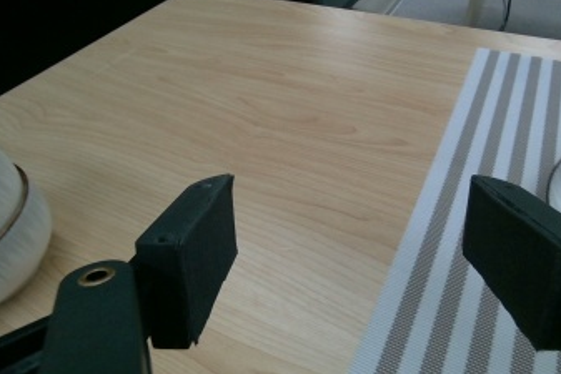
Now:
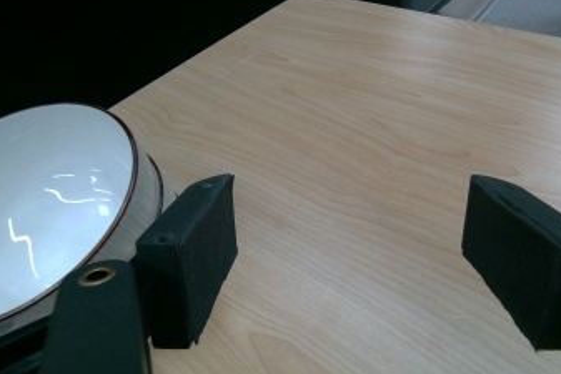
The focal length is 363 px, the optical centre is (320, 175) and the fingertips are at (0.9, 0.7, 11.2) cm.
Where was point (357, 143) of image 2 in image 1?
[221, 119]
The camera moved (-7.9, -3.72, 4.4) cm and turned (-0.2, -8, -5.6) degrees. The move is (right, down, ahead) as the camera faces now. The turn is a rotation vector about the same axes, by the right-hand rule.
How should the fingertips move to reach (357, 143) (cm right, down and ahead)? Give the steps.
Same point in image 1: (221, 119)
Lens distortion: small
With the camera's turn undone = (221, 119) rotated by (0.2, 8, 5.6) degrees = (279, 112)
Disparity in x = 279 - 357 = -78 px
Pixels from centre = 279 - 320 = -41 px
Depth = (focal length · move right - pixels from centre · move ahead) / disparity = (363 · (-7.9) - (-41) · 4.4) / (-78) = (-2867.7 - (-180.4)) / (-78) = -2687.3 / (-78) = 34.5 cm
Right of the camera = (x - centre x) · depth / focal length = (357 - 320) · 34.5 / 363 = 3.5 cm
Down from the camera = (y - centre y) · depth / focal length = (143 - 175) · 34.5 / 363 = -3.0 cm
From the fingertips = (right, down, depth) - fingertips = (3.5, -3.0, 34.5) - (0.9, 0.7, 11.2) = (2.6, -3.7, 23.3) cm
Between the fingers? no
